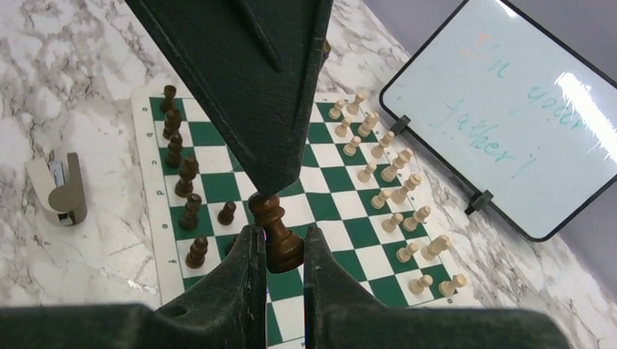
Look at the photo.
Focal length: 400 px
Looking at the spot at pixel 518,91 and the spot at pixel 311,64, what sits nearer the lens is the spot at pixel 311,64.
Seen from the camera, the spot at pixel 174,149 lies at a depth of 39.1cm.
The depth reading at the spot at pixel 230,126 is 11.1cm.
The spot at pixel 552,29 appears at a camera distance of 56.1cm.
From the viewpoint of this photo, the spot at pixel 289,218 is 42.3cm away.
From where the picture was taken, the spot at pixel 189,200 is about 34.3cm away.
